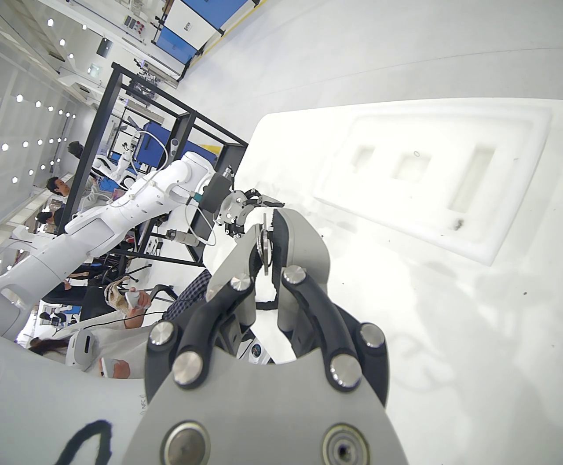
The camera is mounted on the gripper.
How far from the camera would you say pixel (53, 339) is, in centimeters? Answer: 70.4 centimeters
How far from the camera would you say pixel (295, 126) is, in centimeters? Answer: 59.8 centimeters
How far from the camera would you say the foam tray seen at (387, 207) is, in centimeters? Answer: 33.4 centimeters
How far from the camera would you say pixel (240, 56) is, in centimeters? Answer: 266.6 centimeters
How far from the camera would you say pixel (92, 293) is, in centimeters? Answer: 206.1 centimeters
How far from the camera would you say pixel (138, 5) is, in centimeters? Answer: 350.6 centimeters
